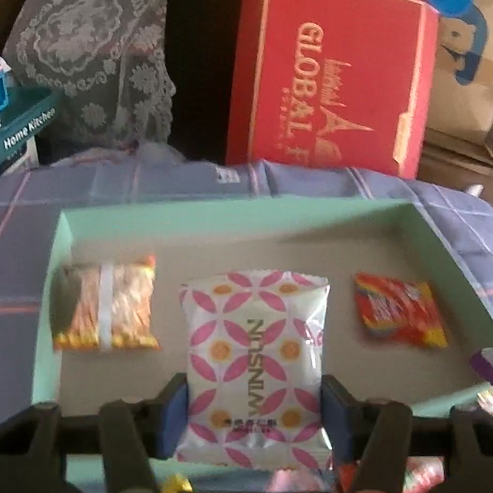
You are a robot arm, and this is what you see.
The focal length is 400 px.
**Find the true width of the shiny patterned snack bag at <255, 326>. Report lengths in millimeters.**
approximately 47mm

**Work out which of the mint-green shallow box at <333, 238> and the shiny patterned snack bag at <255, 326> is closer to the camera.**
the shiny patterned snack bag

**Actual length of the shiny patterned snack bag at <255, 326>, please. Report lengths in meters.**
approximately 0.071m

